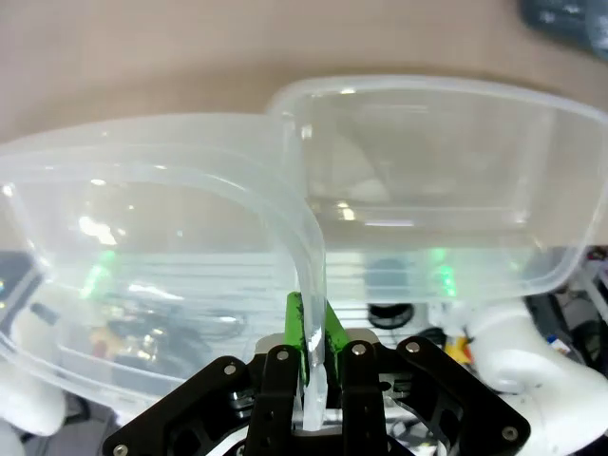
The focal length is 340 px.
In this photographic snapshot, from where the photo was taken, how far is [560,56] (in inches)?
10.09

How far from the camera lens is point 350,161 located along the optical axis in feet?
1.15

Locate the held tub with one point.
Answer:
(143,218)

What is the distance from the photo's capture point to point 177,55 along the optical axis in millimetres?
291

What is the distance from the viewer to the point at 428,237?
0.40 meters

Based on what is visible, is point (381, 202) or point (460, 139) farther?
point (381, 202)

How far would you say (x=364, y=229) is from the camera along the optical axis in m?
0.40

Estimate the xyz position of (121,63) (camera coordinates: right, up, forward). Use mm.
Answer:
(-191, 179, 293)

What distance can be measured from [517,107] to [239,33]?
0.29 meters

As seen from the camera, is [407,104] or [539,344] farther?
[539,344]

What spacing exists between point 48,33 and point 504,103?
0.51m

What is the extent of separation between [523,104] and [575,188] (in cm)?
14.9

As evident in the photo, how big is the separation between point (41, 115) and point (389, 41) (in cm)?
41.2

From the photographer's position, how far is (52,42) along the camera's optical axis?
272mm

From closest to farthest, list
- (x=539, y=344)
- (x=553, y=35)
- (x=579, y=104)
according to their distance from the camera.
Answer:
(x=553, y=35) < (x=579, y=104) < (x=539, y=344)

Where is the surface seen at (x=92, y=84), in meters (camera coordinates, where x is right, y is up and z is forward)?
(-0.233, 0.166, 0.305)

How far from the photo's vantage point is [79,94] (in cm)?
31.2

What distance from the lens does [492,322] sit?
43.6 centimetres
